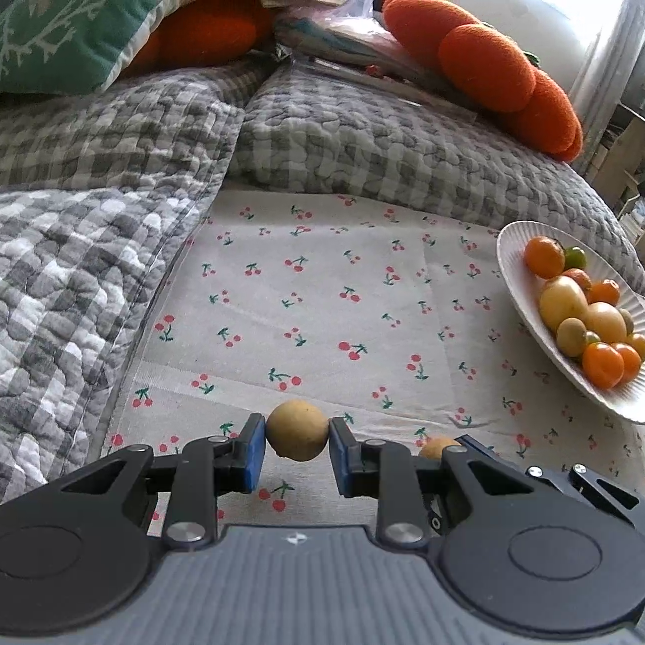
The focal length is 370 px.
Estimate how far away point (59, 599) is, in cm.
3.7
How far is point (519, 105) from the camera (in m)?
0.33
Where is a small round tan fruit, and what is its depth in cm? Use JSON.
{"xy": [297, 428], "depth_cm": 14.4}
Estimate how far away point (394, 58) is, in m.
0.40
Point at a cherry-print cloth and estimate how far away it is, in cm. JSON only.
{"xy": [374, 312], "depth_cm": 24.4}
